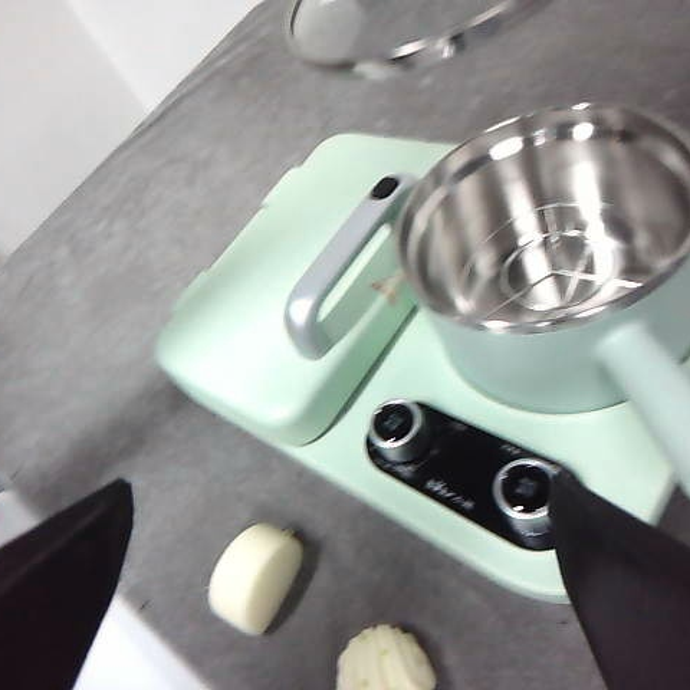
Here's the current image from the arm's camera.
shift to point the jaws at the smooth cream cylindrical bun at pixel 258,567 = left 0.049 m; down 0.200 m
